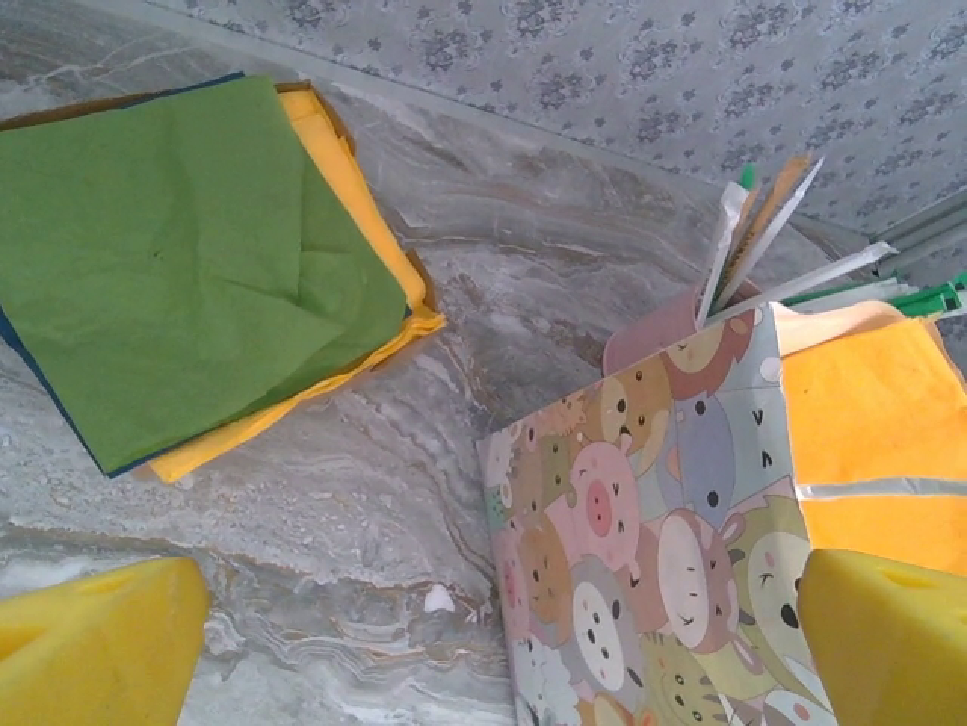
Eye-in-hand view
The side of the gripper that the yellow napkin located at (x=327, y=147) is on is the left.
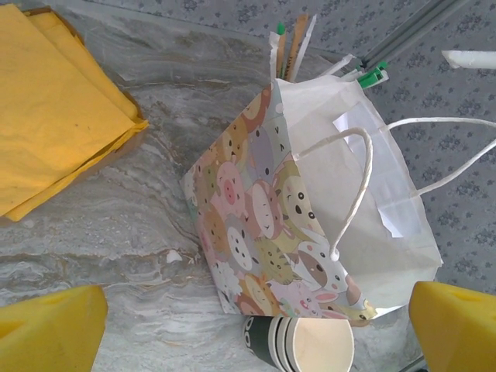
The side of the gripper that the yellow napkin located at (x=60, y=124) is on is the left.
